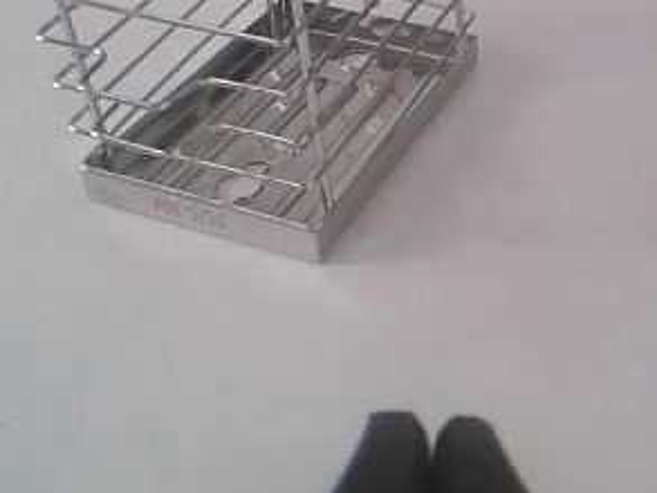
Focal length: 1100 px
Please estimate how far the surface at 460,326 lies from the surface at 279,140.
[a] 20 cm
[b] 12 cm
[b] 12 cm

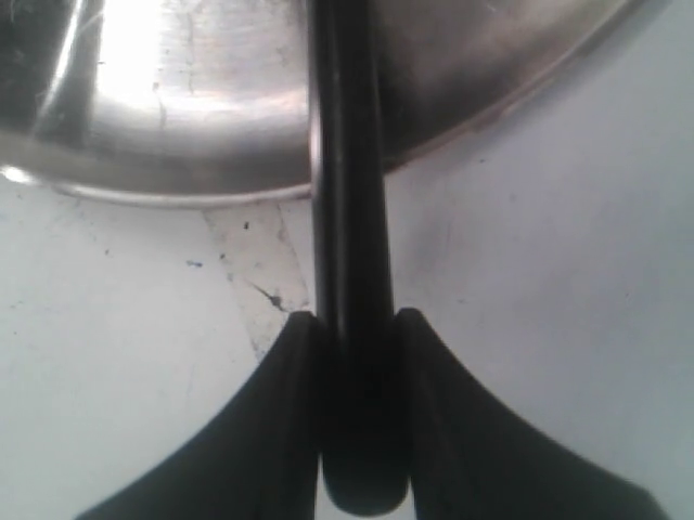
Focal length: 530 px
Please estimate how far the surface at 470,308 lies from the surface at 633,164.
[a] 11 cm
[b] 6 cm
[b] 6 cm

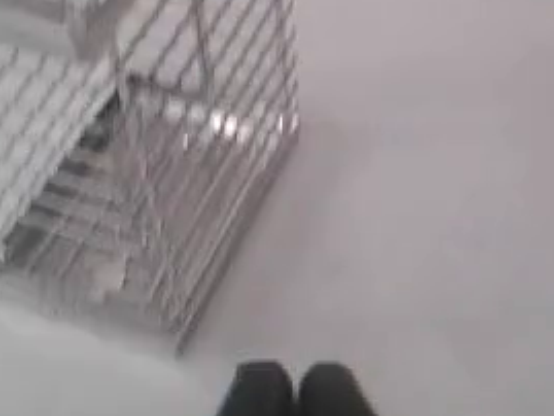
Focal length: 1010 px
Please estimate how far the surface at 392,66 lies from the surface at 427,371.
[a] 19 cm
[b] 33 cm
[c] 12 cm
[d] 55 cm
[a] 19 cm

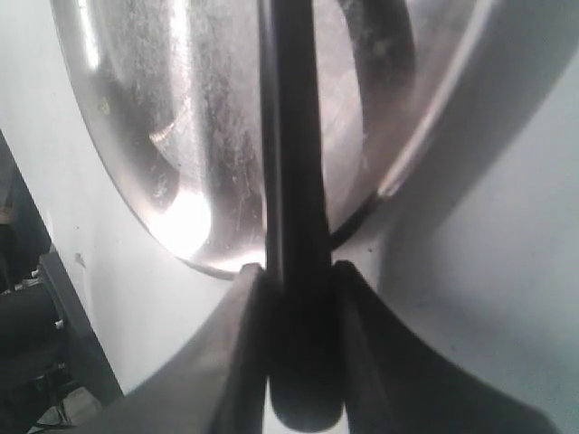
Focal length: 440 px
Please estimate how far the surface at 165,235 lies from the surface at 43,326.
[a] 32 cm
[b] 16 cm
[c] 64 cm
[a] 32 cm

